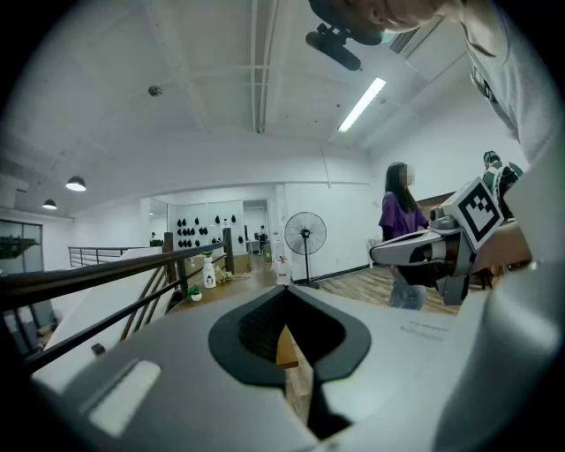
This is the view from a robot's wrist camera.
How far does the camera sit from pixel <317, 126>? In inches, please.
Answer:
99.8 inches
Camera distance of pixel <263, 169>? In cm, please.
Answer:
255.1 centimetres
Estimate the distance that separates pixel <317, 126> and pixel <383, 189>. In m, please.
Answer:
2.203 metres
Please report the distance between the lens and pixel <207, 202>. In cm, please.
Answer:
384.2 centimetres
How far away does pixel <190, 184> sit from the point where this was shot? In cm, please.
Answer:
225.6 centimetres
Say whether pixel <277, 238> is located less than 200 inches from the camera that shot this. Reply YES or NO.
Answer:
YES
